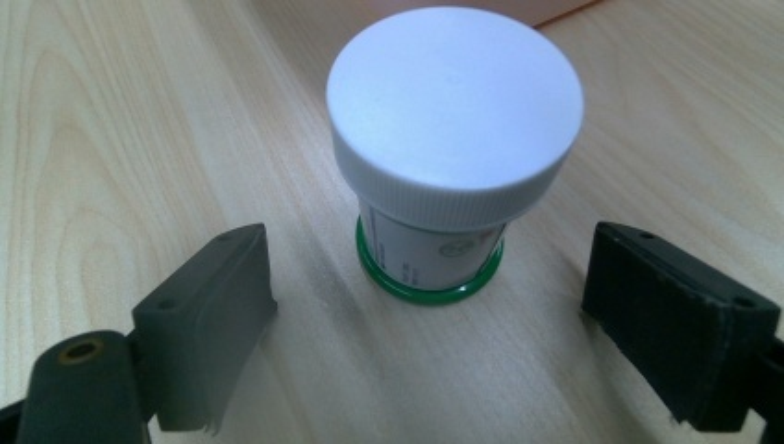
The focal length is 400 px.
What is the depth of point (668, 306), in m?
0.066
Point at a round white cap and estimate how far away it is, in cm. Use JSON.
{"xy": [455, 93], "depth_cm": 6.2}
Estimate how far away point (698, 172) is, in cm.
12.1
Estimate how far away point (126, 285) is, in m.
0.105
